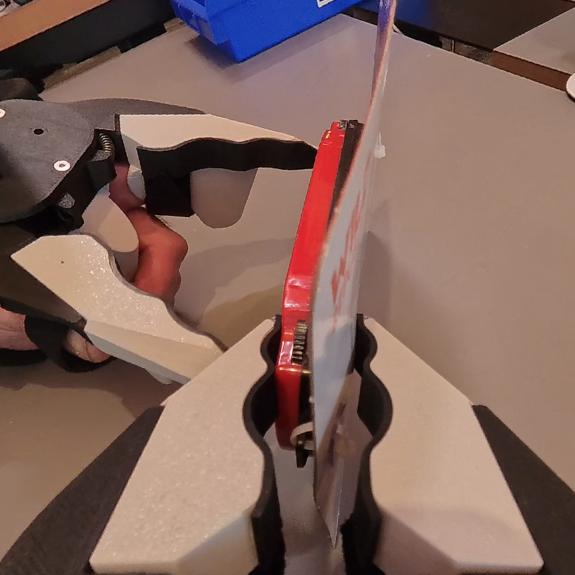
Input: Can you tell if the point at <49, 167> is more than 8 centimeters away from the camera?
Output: Yes.
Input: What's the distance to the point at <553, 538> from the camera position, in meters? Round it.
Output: 0.06 meters.
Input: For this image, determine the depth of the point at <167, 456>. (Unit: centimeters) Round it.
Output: 8 centimeters.
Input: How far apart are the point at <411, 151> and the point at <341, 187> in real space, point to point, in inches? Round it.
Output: 8 inches.
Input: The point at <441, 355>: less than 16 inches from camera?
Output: Yes.
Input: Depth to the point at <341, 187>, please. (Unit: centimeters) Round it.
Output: 16 centimeters.
